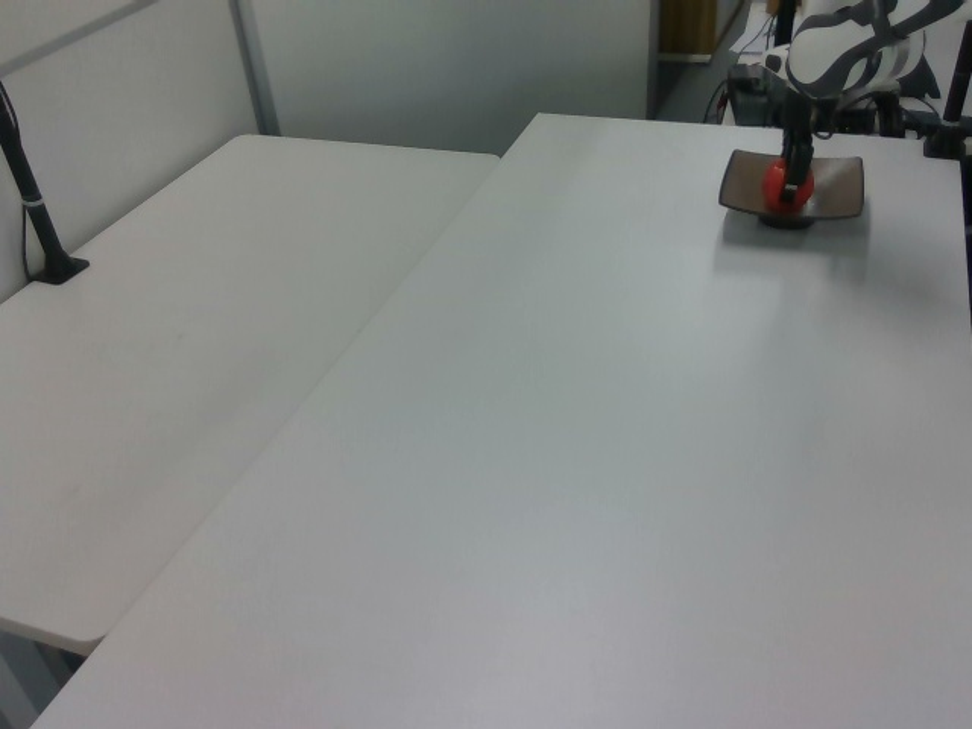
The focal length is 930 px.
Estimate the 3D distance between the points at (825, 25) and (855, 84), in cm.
9.4
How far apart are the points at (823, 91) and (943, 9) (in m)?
0.184
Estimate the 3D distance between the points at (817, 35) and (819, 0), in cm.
12.1
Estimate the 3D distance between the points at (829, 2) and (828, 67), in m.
0.137
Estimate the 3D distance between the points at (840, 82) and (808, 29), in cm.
7.8
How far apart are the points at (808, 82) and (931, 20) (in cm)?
17.0
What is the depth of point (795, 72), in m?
1.204
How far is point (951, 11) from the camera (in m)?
1.033
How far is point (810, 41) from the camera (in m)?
1.169
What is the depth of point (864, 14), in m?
1.102
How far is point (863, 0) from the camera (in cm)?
110.3
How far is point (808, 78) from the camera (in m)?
1.188
